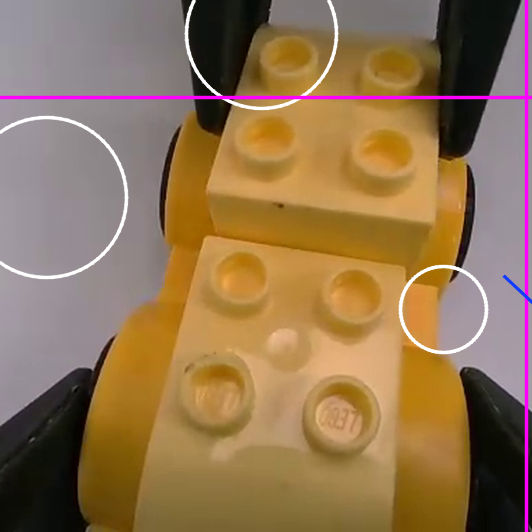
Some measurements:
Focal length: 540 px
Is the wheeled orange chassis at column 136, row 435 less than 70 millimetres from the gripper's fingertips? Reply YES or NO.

YES

